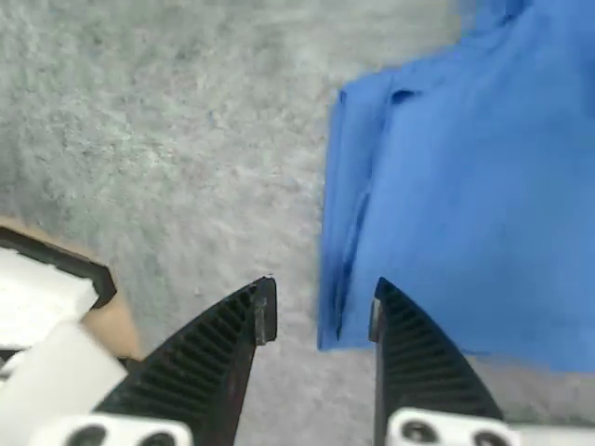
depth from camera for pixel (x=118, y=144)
The depth is 153 millimetres.

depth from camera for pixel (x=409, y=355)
The depth is 96 millimetres.

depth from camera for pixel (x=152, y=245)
The depth is 174 millimetres.

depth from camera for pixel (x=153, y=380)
The depth is 86 millimetres.

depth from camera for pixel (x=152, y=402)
The depth is 81 millimetres.

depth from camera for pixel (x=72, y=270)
The depth is 179 millimetres.

